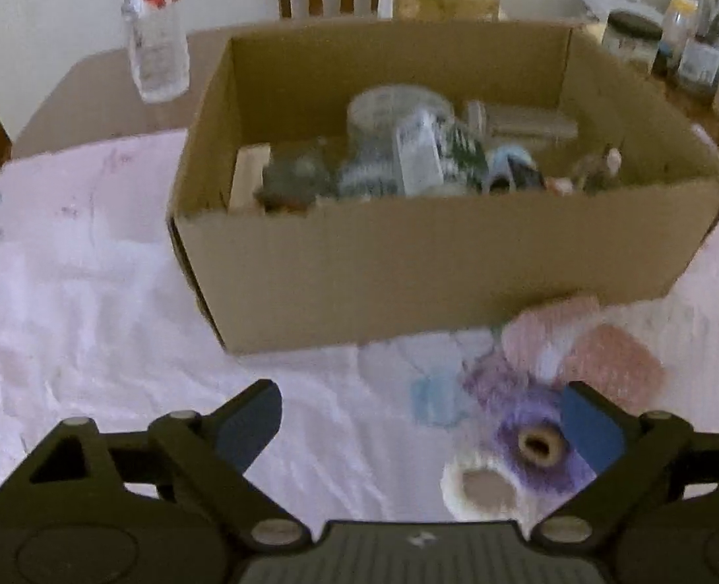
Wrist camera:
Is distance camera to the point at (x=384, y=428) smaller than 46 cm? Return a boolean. True
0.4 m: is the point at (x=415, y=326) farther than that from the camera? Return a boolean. False
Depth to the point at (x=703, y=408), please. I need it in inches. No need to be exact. Around 9 in.
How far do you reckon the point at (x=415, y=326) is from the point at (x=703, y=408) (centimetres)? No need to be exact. Around 18 cm.
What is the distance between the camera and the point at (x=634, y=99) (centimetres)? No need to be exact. Around 28 cm.
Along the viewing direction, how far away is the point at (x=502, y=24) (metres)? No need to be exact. Around 0.34 m.
